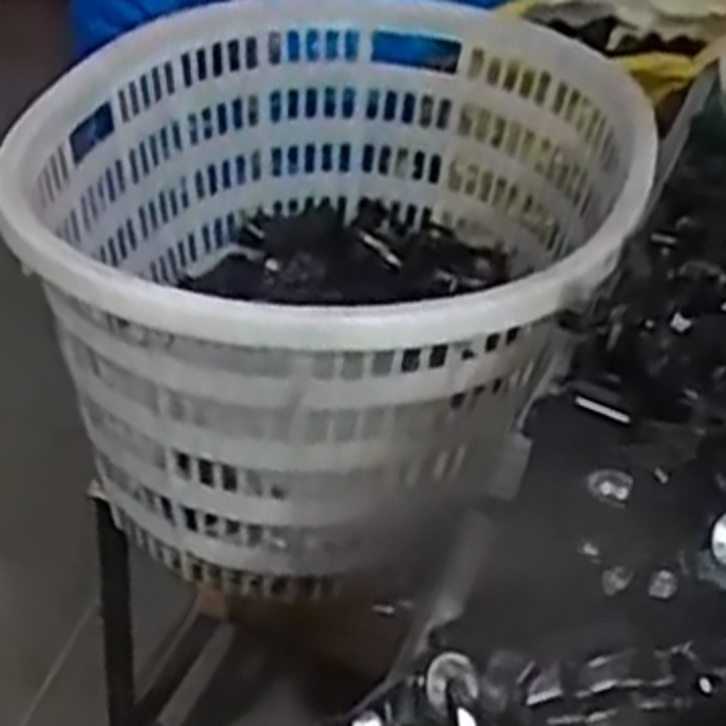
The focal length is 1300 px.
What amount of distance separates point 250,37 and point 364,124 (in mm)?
162

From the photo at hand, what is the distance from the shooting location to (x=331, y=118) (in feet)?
4.85

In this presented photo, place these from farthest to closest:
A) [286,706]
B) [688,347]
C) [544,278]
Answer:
[286,706] → [544,278] → [688,347]

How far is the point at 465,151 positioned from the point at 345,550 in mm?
604

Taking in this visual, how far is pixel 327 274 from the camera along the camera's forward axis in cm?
143.9

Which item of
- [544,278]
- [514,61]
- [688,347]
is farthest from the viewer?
[514,61]

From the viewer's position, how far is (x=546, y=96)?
1404mm

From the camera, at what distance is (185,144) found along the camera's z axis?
57.19 inches

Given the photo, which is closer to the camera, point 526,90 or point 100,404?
point 100,404

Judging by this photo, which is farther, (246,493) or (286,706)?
(286,706)

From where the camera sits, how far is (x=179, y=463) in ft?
3.19

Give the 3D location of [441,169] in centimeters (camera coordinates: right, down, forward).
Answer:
(8.9, -22.2, 152.2)

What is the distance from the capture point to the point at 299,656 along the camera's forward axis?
1.65 metres

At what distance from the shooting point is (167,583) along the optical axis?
1580mm

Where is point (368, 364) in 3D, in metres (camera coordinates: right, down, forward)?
(0.003, 0.001, 0.889)

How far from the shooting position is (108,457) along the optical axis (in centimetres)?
103.6

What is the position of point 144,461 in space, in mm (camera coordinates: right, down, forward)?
(-169, 76, 1000)

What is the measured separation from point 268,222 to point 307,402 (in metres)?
0.58

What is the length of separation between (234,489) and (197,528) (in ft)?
0.21

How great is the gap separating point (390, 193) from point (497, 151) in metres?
0.15

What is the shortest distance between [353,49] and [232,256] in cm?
25.9

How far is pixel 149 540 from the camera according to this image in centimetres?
107.4

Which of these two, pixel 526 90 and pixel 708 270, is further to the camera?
pixel 526 90
